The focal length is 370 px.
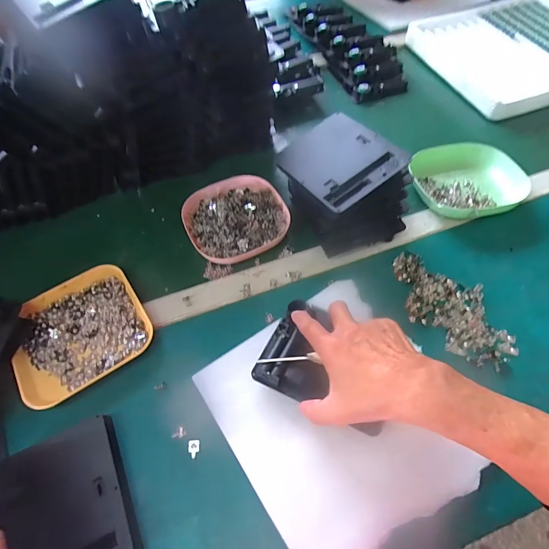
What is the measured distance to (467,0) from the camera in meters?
0.817

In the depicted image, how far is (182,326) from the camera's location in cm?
43.7

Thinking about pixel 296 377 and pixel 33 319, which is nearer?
pixel 296 377

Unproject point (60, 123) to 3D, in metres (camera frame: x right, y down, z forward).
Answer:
(-0.259, -0.183, 0.450)

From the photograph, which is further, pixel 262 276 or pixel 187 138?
pixel 187 138

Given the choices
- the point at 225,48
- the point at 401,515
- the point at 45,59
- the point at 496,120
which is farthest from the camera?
the point at 496,120

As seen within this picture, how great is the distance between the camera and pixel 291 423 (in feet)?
1.214

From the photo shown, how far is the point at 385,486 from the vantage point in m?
0.341

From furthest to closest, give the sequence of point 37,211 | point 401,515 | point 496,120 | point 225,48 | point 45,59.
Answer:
point 496,120
point 37,211
point 225,48
point 45,59
point 401,515

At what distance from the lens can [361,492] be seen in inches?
13.49

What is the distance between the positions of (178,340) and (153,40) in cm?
36.0

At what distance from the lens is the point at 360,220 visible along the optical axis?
18.69 inches

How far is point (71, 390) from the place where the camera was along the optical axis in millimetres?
397

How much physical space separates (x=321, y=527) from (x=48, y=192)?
531 mm

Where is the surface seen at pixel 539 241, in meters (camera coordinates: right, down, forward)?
(0.345, -0.043, 0.484)

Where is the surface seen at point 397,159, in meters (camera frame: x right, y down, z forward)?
(0.142, -0.132, 0.427)

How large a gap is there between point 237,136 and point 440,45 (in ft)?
1.525

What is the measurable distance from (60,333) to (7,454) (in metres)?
0.131

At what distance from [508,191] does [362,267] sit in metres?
0.235

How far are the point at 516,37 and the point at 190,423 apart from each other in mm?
883

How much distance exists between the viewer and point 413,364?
299 mm

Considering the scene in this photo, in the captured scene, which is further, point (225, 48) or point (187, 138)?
point (187, 138)

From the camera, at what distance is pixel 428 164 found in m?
0.546
